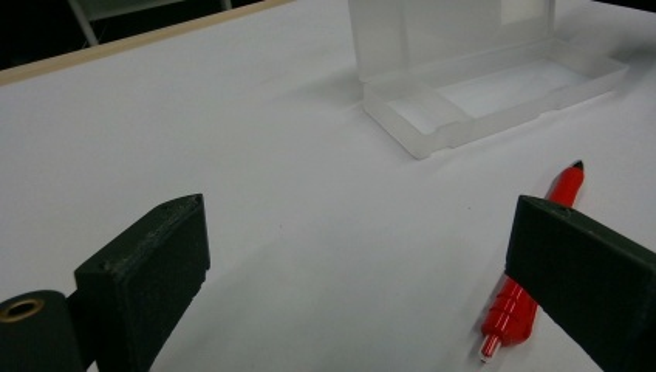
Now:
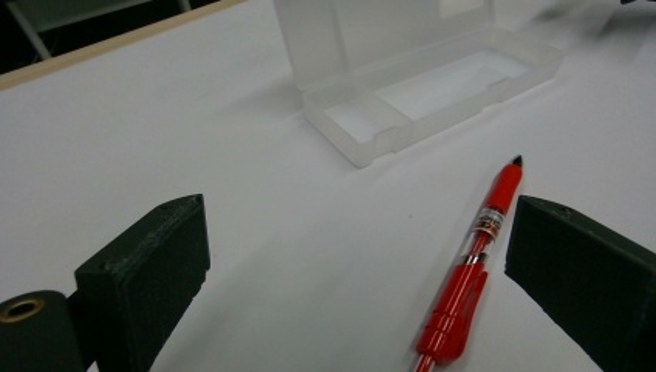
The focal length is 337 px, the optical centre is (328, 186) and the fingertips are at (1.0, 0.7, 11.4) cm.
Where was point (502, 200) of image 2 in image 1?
[565, 199]
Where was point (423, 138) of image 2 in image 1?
[481, 137]
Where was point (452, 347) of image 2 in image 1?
[519, 330]
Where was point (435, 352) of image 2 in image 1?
[503, 332]
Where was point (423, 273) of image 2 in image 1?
[484, 261]
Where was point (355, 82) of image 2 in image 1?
[416, 79]
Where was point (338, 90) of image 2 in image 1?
[398, 85]
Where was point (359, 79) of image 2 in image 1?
[420, 76]
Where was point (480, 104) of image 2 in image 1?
[538, 110]
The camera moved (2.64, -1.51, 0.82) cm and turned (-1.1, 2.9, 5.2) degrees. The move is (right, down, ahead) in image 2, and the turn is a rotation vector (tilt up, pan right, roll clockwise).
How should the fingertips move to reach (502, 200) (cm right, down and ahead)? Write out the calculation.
Match in image 1: (565, 199)
Lens distortion: small
With the camera's turn undone = (565, 199) rotated by (1.1, -2.9, -5.2) degrees = (540, 172)
Shift in x = 540 - 502 = 38 px
Pixels from centre = 540 - 328 = 212 px
Depth = (focal length · move right - pixels from centre · move ahead) / shift = (337 · 2.64 - 212 · 0.82) / 38 = (889.68 - 173.84) / 38 = 715.84 / 38 = 18.8 cm
Right of the camera = (x - centre x) · depth / focal length = (502 - 328) · 18.8 / 337 = 9.7 cm
Down from the camera = (y - centre y) · depth / focal length = (200 - 186) · 18.8 / 337 = 0.8 cm
From the fingertips = (right, down, depth) - fingertips = (9.7, 0.8, 18.8) - (1.0, 0.7, 11.4) = (8.7, 0.1, 7.4) cm
Is that point where the fingertips would close? no
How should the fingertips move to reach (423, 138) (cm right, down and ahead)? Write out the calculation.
Match in image 1: (481, 137)
Lens distortion: small
With the camera's turn undone = (481, 137) rotated by (1.1, -2.9, -5.2) degrees = (456, 119)
Shift in x = 456 - 423 = 33 px
Pixels from centre = 456 - 328 = 128 px
Depth = (focal length · move right - pixels from centre · move ahead) / shift = (337 · 2.64 - 128 · 0.82) / 33 = (889.68 - 104.96) / 33 = 784.72 / 33 = 23.8 cm
Right of the camera = (x - centre x) · depth / focal length = (423 - 328) · 23.8 / 337 = 6.7 cm
Down from the camera = (y - centre y) · depth / focal length = (138 - 186) · 23.8 / 337 = -3.4 cm
From the fingertips = (right, down, depth) - fingertips = (6.7, -3.4, 23.8) - (1.0, 0.7, 11.4) = (5.7, -4.1, 12.4) cm
Is that point where the fingertips would close? no
